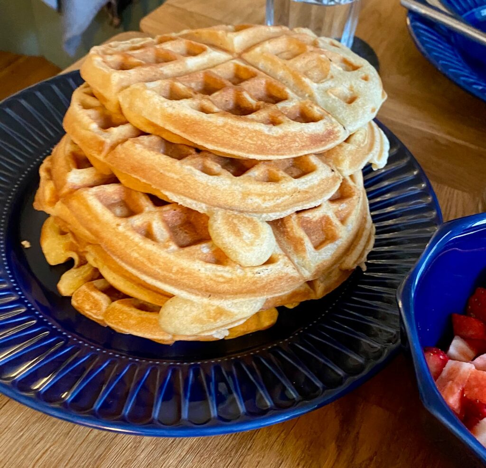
The camera is separated from the red strawberry piece near (454,383) by 14.3 inches.
